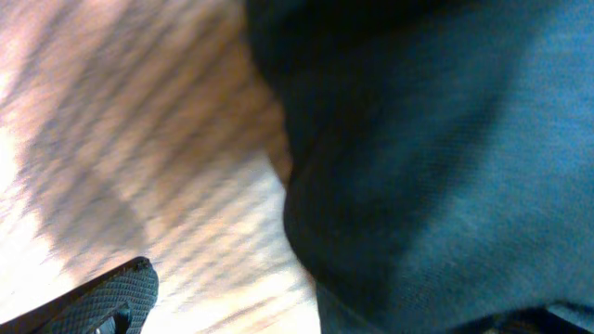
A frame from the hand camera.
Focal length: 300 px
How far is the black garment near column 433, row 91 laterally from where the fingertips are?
0.030 metres to the right
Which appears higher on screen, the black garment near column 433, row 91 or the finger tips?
the black garment near column 433, row 91
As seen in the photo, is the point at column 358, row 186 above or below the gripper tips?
above
